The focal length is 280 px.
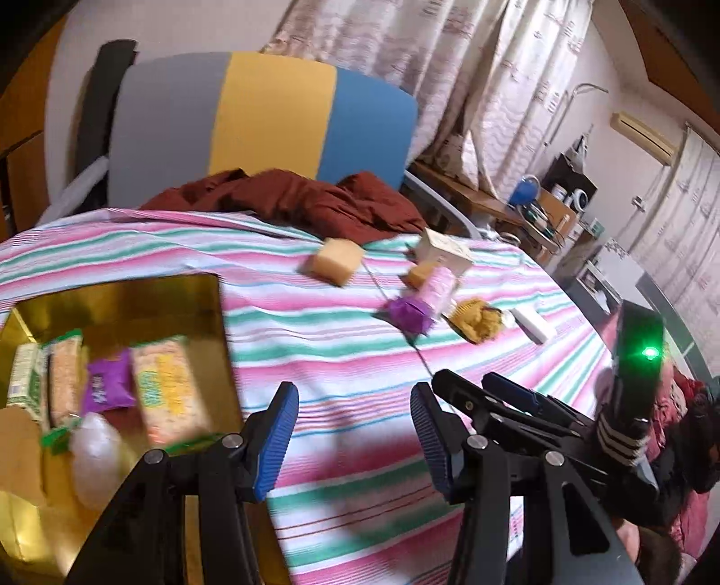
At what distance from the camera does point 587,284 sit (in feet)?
6.702

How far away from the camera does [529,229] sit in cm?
157.7

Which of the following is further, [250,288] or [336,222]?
[336,222]

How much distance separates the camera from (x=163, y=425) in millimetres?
154

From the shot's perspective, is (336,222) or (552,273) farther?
(552,273)

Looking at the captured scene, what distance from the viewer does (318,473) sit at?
187mm

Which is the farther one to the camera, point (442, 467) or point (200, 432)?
point (200, 432)

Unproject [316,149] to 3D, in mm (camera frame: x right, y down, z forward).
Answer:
(-128, -572, 833)

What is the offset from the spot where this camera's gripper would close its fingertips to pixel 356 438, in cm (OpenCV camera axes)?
(0.3, 7.0, 8.7)

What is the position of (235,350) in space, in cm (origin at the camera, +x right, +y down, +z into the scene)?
(-11.1, 3.4, 24.1)

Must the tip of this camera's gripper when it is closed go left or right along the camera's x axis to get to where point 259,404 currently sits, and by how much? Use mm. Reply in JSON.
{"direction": "left", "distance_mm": 78}

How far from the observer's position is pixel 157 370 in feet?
0.590

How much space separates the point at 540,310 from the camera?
0.531 metres

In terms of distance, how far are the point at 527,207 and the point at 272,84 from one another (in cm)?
182.9

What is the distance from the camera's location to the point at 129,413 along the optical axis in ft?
0.535

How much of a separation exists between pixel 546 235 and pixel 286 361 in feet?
6.635

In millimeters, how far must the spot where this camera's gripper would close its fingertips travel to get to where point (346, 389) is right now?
123

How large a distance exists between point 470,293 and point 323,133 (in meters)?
0.748

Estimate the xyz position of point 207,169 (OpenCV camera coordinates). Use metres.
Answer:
(-0.473, -0.469, 0.714)

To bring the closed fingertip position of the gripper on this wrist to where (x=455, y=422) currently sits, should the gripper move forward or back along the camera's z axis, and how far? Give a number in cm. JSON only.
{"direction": "back", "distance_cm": 4.3}

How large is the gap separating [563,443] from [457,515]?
0.482 ft

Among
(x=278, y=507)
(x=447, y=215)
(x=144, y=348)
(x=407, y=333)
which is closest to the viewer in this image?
(x=278, y=507)

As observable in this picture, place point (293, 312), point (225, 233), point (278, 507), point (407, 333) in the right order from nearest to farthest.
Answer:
point (278, 507) → point (293, 312) → point (407, 333) → point (225, 233)

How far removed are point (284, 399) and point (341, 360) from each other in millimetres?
170

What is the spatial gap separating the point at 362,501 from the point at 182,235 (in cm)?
39.3

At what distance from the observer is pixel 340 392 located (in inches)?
9.58

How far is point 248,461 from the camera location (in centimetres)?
7.0
